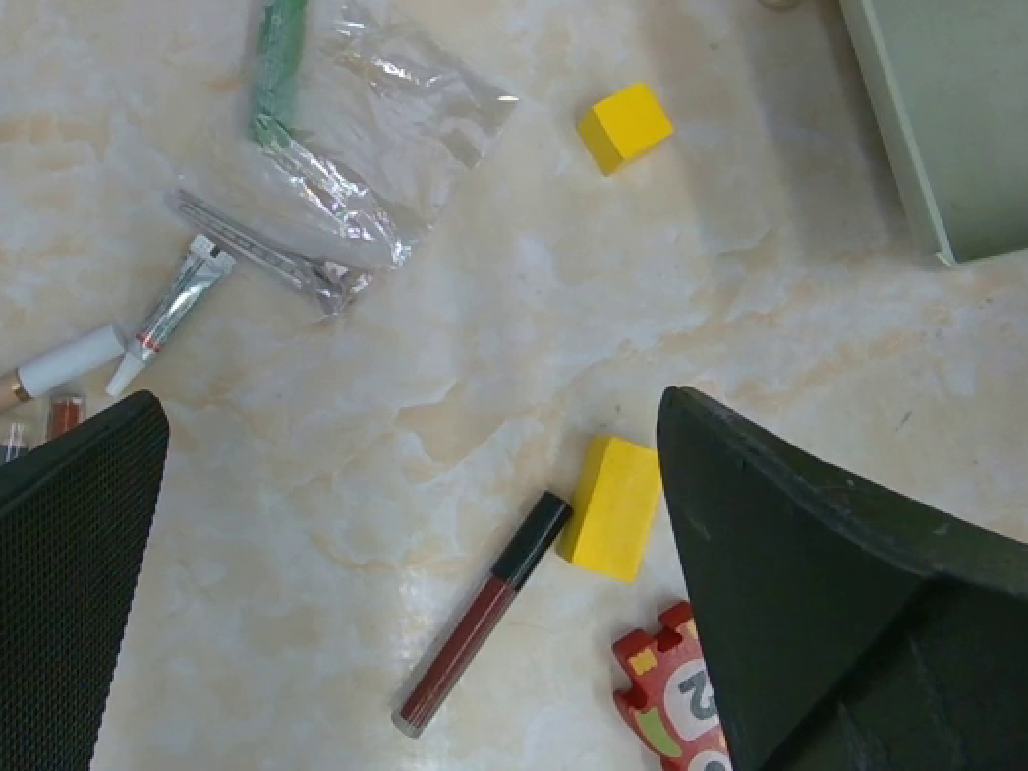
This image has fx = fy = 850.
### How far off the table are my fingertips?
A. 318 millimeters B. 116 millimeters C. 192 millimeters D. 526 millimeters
C

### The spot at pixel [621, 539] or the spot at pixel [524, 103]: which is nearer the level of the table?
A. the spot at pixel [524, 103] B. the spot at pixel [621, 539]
A

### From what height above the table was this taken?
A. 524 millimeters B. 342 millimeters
B

